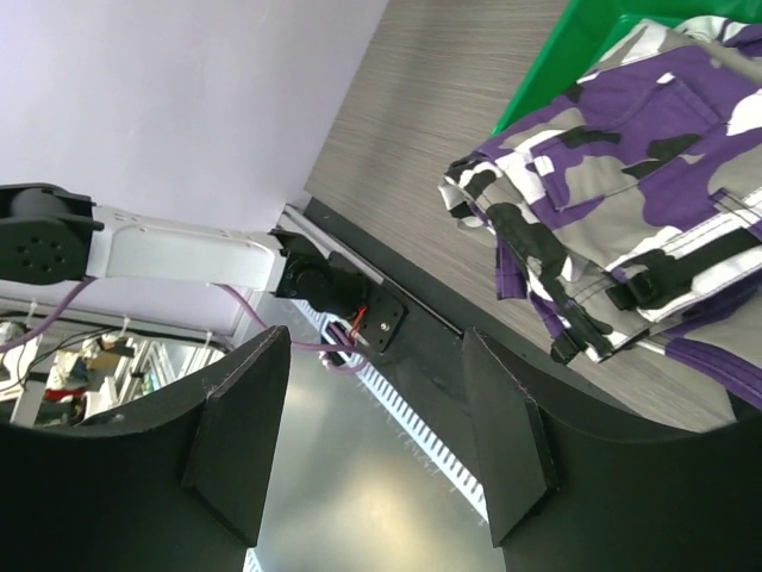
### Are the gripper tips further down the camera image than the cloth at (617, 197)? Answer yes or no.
Yes.

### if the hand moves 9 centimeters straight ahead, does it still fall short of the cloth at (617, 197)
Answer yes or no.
Yes

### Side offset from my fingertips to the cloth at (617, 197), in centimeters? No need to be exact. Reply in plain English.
Maybe 17 centimeters right.

